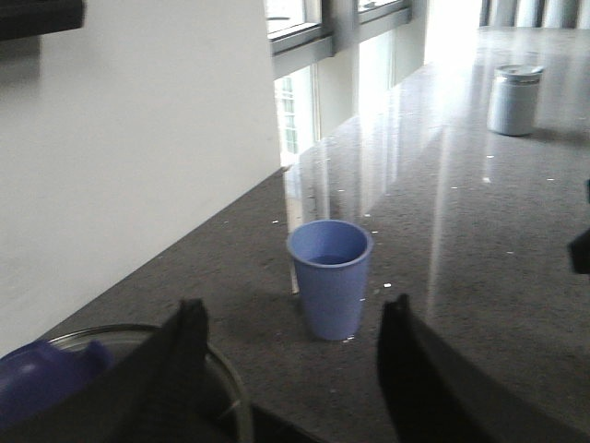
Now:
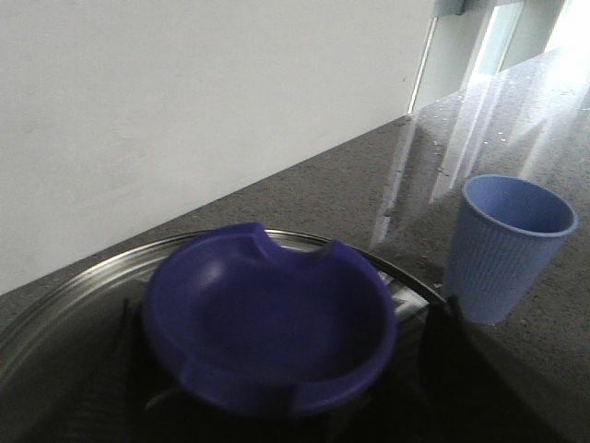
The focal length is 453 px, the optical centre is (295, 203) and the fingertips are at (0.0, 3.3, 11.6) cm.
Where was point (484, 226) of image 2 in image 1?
[305, 268]
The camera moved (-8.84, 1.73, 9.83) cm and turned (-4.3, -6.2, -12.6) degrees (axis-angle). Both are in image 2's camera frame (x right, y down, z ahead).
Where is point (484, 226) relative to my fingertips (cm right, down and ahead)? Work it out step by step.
Match in image 1: (305, 268)
Lens distortion: small
Corrected for the turn = (305, 268) rotated by (4.3, 6.2, 12.6) degrees = (343, 240)
Shift in x = 343 - 484 = -141 px
Pixels from centre = 343 - 295 = 48 px
Depth = (focal length × move right - pixels from centre × move ahead) / shift = (453 × (-8.84) - 48 × 9.83) / (-141) = (-4004.52 - 471.84) / (-141) = -4476.36 / (-141) = 31.7 cm
Right of the camera = (x - centre x) × depth / focal length = (484 - 295) × 31.7 / 453 = 13.2 cm
Down from the camera = (y - centre y) × depth / focal length = (226 - 203) × 31.7 / 453 = 1.6 cm
From the fingertips = (right, down, depth) - fingertips = (13.2, 1.6, 31.7) - (0.0, 3.3, 11.6) = (13.2, -1.7, 20.1) cm
Would closing now pinch that exact spot? no
